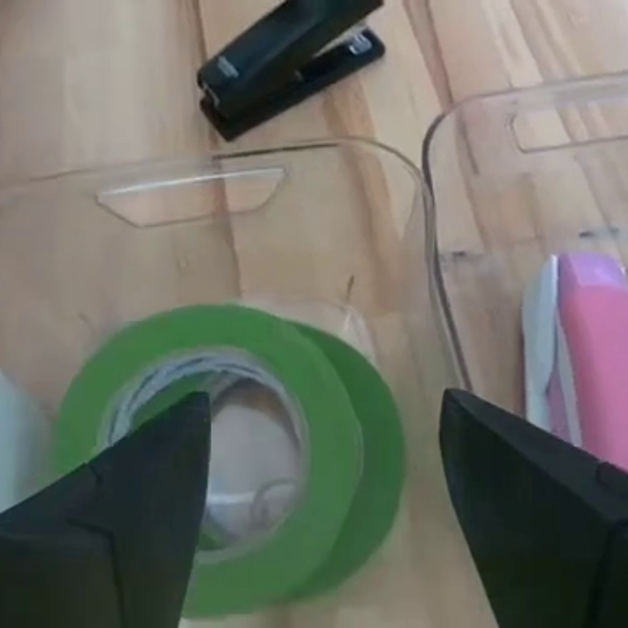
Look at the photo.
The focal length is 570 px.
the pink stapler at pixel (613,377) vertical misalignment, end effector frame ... Down by 43 mm
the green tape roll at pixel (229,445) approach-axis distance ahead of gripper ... 137 mm
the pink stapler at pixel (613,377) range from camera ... 219 mm
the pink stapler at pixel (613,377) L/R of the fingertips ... Right
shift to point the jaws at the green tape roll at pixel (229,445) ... Left by 33 mm, down by 97 mm
